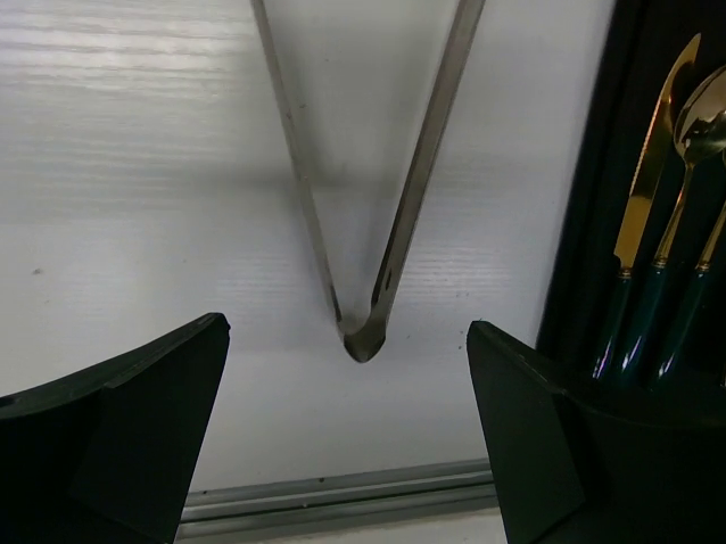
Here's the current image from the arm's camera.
the surface at column 364, row 202 depth estimate - 0.206 m
the surface at column 31, row 384 depth estimate - 0.209 m
the surface at column 98, row 165 depth estimate - 0.179 m
the surface at column 382, row 17 depth estimate - 0.178 m
